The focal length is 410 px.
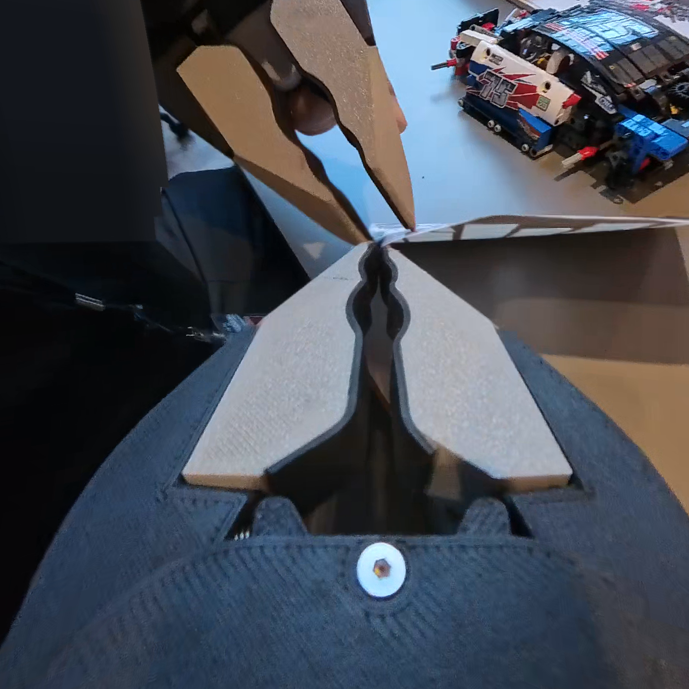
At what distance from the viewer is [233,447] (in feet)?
0.241

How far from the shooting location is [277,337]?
95 mm

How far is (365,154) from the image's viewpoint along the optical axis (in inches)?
5.27

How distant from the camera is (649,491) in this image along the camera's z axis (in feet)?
0.206

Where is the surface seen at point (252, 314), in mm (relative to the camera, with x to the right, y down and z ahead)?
(-66, -26, 306)

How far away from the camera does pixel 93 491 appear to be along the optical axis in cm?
6.9

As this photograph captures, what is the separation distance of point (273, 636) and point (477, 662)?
22 mm

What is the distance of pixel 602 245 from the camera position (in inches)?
9.61

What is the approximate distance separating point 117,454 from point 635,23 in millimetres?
379

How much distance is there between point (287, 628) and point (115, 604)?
0.020 meters

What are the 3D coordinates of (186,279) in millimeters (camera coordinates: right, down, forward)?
(-134, -62, 360)

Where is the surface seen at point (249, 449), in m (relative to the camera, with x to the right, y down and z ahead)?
(-0.015, 0.016, 0.073)

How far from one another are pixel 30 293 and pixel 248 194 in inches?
12.43

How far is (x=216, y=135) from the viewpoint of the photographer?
5.82 inches

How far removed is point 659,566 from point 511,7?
0.549 m

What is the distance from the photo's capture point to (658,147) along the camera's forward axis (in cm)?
21.3

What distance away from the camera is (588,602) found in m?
0.049
